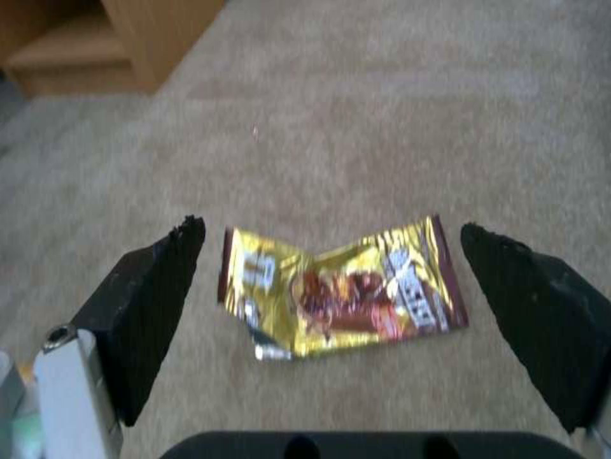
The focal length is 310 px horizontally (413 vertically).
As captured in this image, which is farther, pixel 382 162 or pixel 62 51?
pixel 62 51

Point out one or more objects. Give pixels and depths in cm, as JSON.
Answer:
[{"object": "wrapper", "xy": [337, 294], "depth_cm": 27.0}]

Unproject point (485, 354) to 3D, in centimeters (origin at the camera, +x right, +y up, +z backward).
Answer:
(13.5, -7.0, -23.1)

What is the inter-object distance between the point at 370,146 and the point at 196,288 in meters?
0.237

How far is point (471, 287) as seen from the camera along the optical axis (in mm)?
260

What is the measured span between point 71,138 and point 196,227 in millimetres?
617

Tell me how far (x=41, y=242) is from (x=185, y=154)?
8.45 inches

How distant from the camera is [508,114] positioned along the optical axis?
356 millimetres

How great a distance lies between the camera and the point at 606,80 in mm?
352

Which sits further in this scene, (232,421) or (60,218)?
(60,218)

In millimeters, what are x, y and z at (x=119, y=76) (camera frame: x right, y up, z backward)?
(-371, 228, -603)

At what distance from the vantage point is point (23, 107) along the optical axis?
70.1cm

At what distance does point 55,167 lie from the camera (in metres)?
0.527

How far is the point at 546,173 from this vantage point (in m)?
0.303

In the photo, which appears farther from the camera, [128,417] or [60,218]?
[60,218]

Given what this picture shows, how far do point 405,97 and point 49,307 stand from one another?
48.4 centimetres

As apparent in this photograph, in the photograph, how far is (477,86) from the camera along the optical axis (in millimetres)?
395

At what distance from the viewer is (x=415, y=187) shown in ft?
1.083
